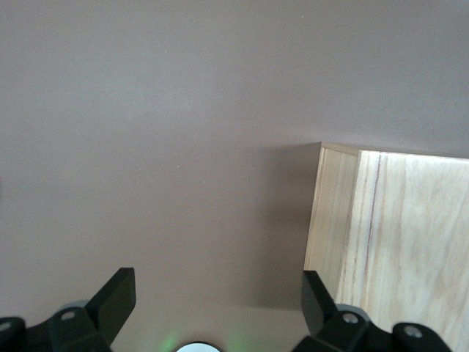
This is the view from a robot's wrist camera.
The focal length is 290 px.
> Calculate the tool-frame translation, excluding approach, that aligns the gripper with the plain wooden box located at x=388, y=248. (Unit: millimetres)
245 right; 70 down
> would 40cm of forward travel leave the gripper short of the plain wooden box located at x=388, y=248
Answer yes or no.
No.
